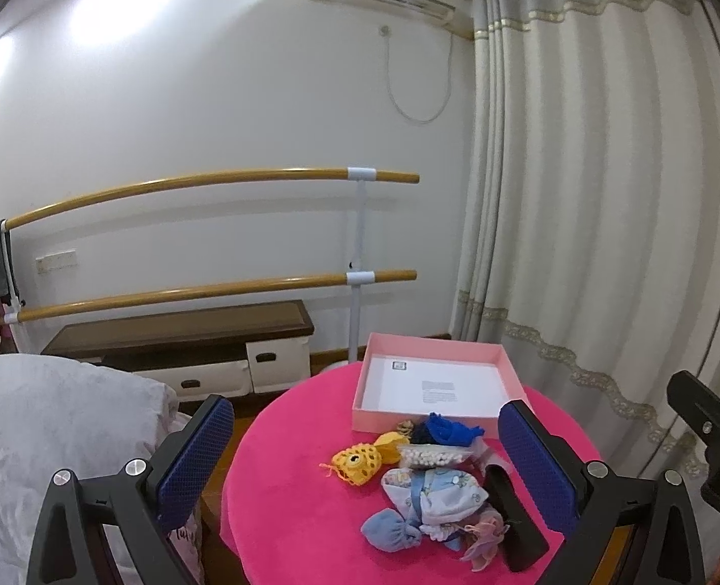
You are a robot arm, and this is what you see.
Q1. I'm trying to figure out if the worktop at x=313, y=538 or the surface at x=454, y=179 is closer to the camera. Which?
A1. The worktop at x=313, y=538.

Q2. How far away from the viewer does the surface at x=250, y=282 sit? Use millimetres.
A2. 1435mm.

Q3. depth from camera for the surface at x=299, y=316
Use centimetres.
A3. 161.4cm.

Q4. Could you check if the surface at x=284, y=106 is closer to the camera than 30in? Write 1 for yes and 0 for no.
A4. 0

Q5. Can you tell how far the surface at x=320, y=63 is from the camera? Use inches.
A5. 52.4in.

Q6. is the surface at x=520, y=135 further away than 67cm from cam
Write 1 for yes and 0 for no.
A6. 1

